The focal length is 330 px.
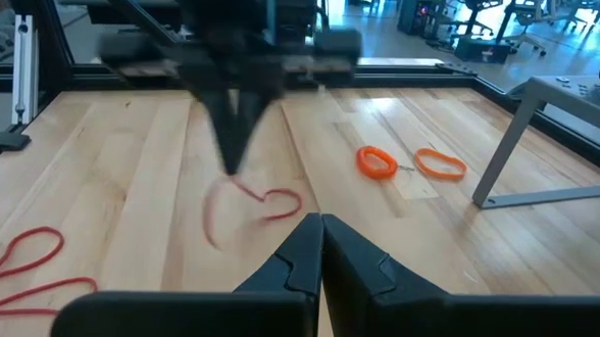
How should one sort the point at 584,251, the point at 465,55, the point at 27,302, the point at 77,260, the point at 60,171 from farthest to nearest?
1. the point at 465,55
2. the point at 60,171
3. the point at 584,251
4. the point at 77,260
5. the point at 27,302

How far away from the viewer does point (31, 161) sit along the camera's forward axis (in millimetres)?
352

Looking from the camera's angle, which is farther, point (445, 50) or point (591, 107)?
point (445, 50)

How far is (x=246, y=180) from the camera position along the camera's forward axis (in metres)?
0.354

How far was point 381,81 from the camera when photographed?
615mm

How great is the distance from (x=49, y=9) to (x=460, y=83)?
696 mm

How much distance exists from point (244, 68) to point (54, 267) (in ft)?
0.684

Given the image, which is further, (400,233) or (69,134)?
(69,134)

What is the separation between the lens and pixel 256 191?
1.117ft

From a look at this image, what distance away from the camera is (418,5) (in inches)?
176.31

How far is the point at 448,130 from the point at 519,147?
9.6cm

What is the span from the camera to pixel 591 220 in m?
0.343

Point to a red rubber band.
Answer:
[238, 200]

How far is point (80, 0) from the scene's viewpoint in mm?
748

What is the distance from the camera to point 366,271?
6.7 cm

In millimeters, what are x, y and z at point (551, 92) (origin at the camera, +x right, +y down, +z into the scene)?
(196, -59, 259)

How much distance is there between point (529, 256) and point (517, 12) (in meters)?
5.112

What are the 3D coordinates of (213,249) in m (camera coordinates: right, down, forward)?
(-0.072, 0.067, 0.273)
